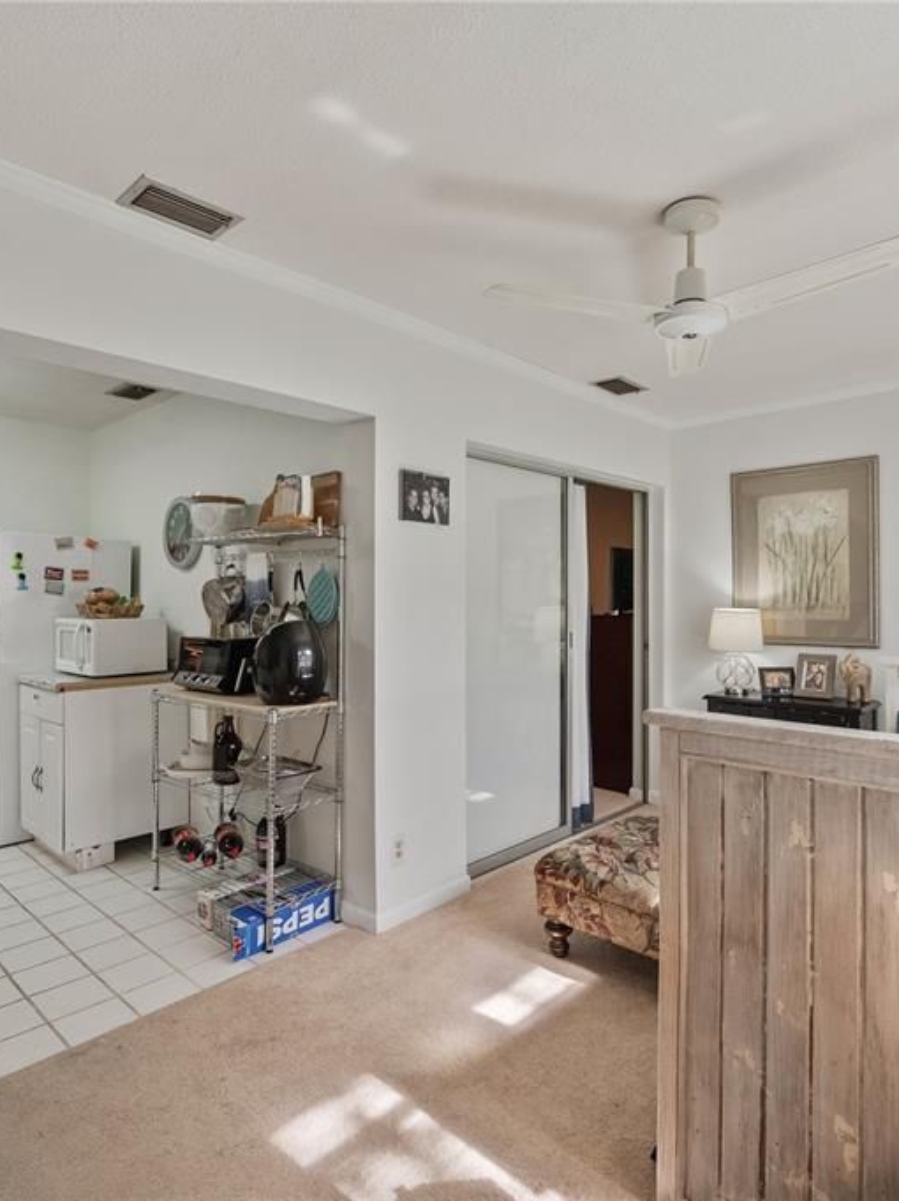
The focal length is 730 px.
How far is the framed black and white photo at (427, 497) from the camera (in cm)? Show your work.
Edges: (424, 471), (424, 524)
Actual size ≈ 23.1 cm
Apparent size = 524 − 471 = 53 px
Depth = focal length × actual size ÷ apparent size = 730 × 23.1 ÷ 53 = 318.2 cm
